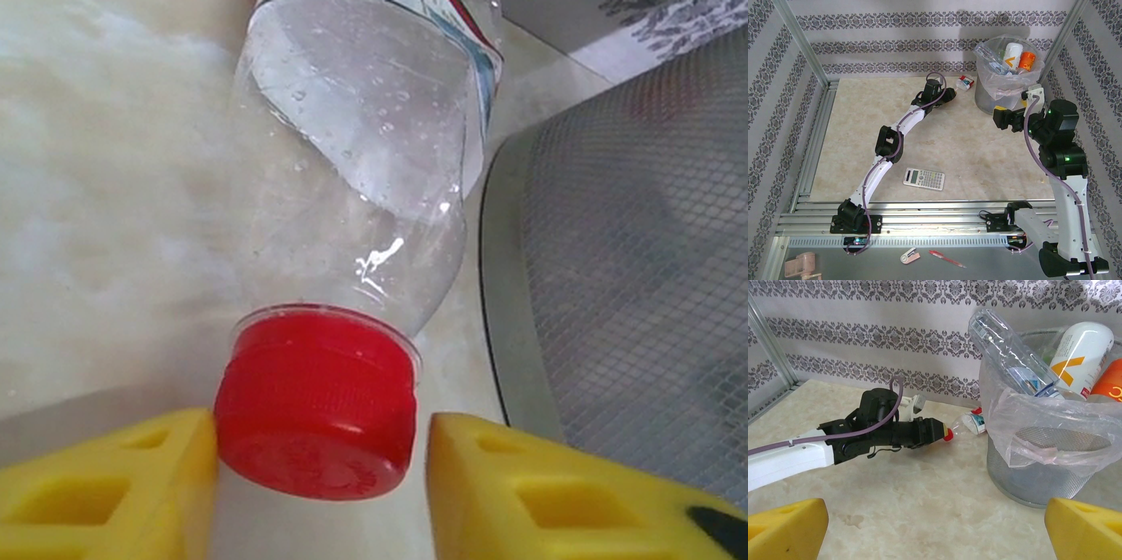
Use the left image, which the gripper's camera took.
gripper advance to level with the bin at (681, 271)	0.077 m
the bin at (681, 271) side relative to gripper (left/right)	right
